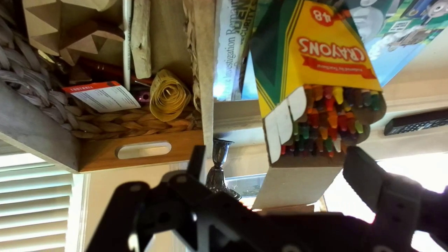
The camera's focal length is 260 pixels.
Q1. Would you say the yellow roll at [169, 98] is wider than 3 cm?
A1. yes

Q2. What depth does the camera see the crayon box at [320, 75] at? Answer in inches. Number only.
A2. 7.1

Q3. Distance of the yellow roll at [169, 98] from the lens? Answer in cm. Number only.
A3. 35.3

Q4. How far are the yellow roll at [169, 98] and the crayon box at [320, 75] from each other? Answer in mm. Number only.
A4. 224

